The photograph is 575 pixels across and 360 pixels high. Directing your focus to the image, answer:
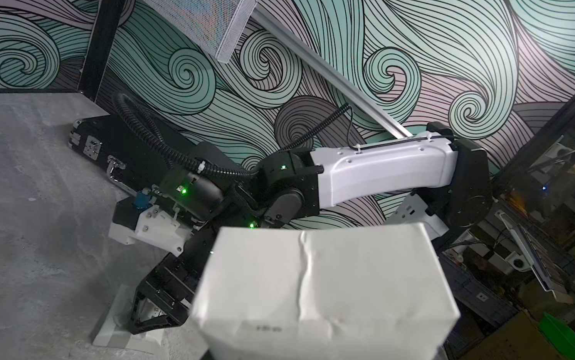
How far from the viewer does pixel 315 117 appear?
27.10 inches

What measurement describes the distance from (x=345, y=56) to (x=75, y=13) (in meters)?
0.623

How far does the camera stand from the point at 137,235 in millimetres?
318

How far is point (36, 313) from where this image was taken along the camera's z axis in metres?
0.336

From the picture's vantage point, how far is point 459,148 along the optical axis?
299mm

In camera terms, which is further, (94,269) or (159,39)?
(159,39)

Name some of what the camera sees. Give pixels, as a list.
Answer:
- white jewelry box [323,307]

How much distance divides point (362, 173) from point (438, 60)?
1.494 feet

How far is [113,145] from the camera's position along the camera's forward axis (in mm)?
545

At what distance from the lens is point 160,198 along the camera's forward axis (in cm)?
31.4

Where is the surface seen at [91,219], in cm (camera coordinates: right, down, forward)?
(-32.4, 6.3, 47.0)

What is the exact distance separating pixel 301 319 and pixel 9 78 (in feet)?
2.744

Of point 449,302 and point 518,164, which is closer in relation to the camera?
point 449,302

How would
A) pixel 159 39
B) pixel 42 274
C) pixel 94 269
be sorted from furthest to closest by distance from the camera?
pixel 159 39
pixel 94 269
pixel 42 274

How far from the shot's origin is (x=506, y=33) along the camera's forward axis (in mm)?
534

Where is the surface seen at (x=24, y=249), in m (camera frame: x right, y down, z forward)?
(-0.348, 0.088, 0.384)

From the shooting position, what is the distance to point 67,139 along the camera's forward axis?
582 millimetres

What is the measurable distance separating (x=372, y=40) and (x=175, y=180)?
1.768 feet
